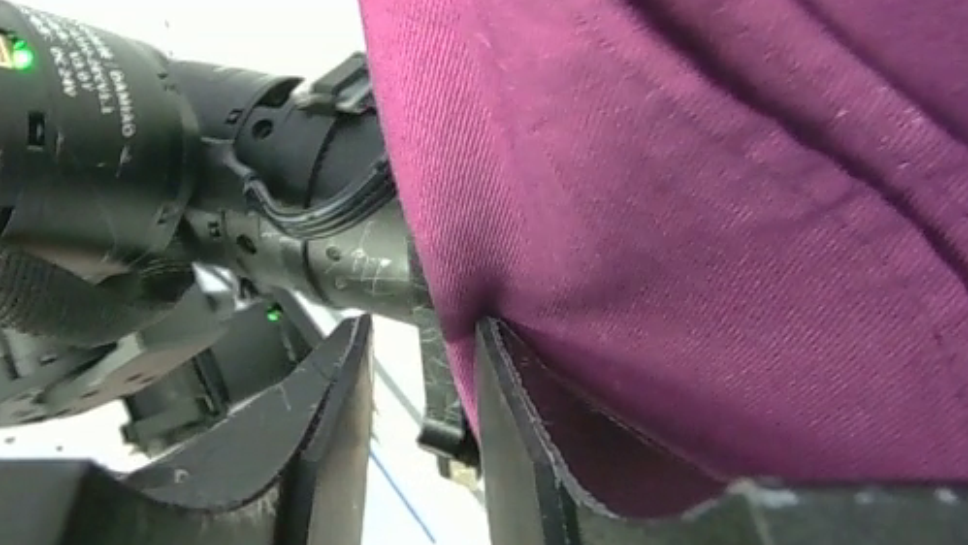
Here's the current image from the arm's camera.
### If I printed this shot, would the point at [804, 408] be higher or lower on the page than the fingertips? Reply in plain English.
The point at [804, 408] is lower in the shot.

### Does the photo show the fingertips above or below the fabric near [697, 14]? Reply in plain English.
In the photo, the fingertips are below the fabric near [697, 14].

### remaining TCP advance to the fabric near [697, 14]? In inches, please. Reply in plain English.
0.2 inches or so.

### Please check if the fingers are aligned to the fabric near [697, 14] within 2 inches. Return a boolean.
False

